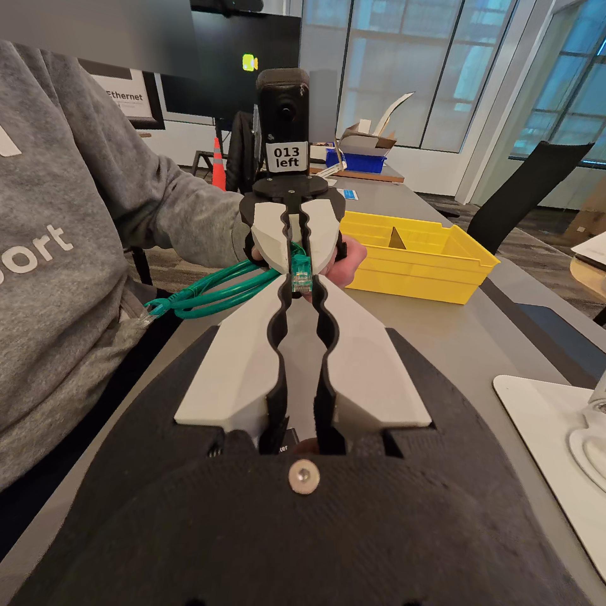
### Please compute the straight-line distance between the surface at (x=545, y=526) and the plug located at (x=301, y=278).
They're about 30.6 centimeters apart.

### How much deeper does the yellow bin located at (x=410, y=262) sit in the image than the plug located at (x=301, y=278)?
Around 31.2 centimeters deeper.

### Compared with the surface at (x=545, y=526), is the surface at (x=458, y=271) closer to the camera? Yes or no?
no

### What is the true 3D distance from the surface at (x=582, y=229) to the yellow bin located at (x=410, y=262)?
Around 432.7 centimeters, point to point.

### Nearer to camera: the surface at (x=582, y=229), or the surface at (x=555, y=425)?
The surface at (x=555, y=425) is in front.

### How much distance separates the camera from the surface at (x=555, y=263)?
Estimated at 261.9 centimeters.

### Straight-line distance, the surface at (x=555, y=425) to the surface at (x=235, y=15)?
427.0 centimeters

